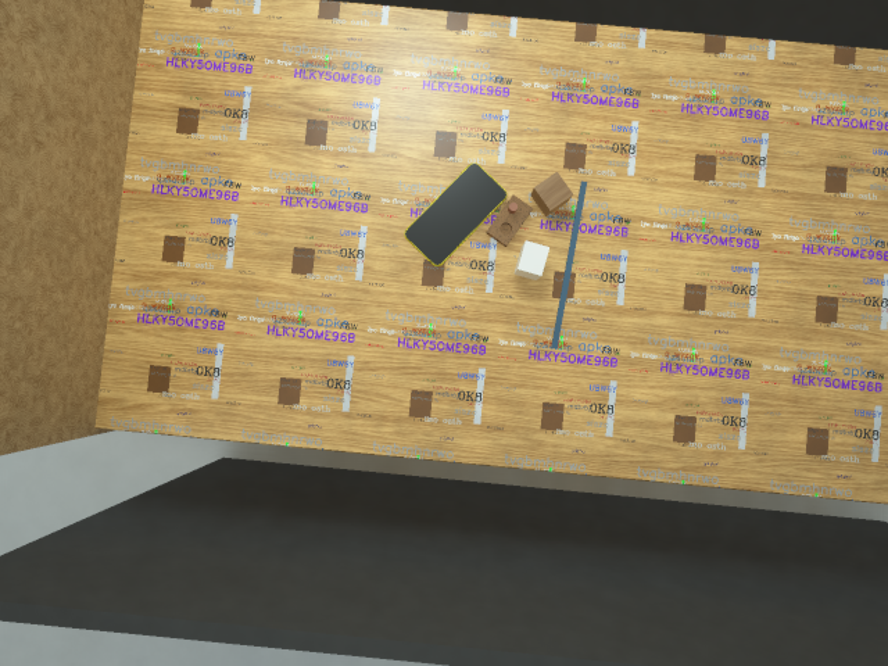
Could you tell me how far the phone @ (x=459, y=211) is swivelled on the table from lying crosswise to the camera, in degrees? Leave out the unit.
46
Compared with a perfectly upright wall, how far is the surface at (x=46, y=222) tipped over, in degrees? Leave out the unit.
0
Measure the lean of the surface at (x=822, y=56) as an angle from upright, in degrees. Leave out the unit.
90
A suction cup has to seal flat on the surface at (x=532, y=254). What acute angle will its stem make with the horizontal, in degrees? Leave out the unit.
89
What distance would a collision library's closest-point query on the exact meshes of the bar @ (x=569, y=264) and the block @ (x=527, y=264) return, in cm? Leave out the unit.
4
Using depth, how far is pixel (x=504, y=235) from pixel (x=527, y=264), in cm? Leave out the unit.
7
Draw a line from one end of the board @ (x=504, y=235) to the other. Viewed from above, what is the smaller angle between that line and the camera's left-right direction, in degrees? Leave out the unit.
54
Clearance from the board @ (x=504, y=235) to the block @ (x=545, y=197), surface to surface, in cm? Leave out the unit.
1
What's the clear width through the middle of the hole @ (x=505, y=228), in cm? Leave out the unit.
2
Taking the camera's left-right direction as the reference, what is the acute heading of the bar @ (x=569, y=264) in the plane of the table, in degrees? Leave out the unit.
79
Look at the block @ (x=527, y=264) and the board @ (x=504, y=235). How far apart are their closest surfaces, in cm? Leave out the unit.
2
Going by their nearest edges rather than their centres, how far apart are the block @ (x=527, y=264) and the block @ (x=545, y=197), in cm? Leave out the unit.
5
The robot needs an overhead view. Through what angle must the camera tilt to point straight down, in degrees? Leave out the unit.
2
